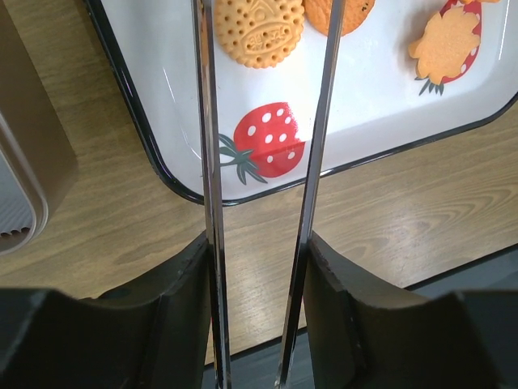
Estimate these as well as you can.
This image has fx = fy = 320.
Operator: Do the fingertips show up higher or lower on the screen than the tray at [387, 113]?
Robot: lower
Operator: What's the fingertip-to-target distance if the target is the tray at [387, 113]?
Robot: 134mm
